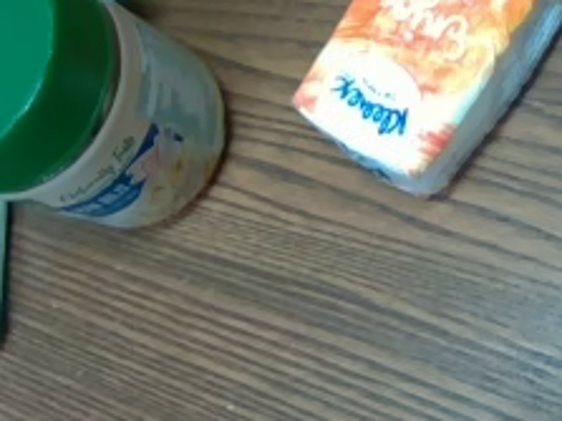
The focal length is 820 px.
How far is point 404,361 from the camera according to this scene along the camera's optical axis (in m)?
0.246

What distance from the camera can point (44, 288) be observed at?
31.5cm

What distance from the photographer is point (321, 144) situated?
27.4cm

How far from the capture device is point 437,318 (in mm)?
244

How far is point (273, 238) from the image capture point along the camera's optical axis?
27.6 cm

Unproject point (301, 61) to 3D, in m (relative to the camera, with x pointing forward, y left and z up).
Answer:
(0.285, -0.008, 0.051)

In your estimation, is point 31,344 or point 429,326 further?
point 31,344

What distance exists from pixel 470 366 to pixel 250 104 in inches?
4.66

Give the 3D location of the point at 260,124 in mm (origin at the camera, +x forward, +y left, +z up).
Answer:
(287, 5, 29)

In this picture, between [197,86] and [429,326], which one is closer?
[429,326]

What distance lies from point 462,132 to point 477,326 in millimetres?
58

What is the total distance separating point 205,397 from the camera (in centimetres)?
27.6

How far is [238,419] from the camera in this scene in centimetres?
26.9

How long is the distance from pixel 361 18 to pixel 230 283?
0.320 ft

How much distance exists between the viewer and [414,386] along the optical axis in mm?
243

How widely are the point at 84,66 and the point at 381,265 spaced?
0.103 meters

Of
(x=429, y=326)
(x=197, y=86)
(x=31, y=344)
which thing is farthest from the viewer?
(x=31, y=344)

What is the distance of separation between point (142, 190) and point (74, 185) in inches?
0.92

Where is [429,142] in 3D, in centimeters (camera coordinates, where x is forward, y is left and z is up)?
(22.7, -4.2, 1.9)

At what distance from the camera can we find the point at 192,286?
0.286 metres

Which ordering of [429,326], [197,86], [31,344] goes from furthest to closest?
1. [31,344]
2. [197,86]
3. [429,326]
